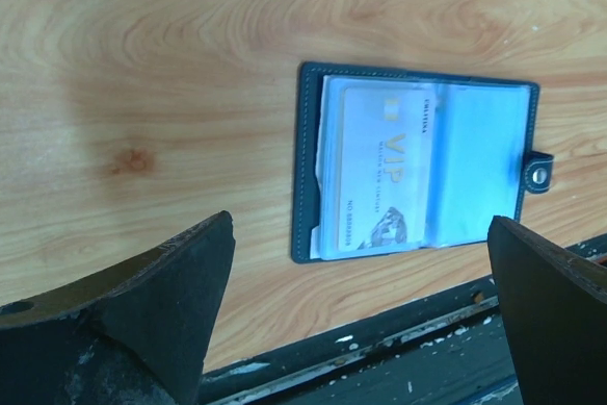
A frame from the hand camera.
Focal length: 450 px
**If the jaws kept going straight ahead, would they pass within 3 cm of the card holder at (419, 163)? Answer yes or no.**
no

**If the jaws kept going straight ahead, would they pass within 5 cm of the thin credit card at (388, 116)? Answer yes or no.**
yes

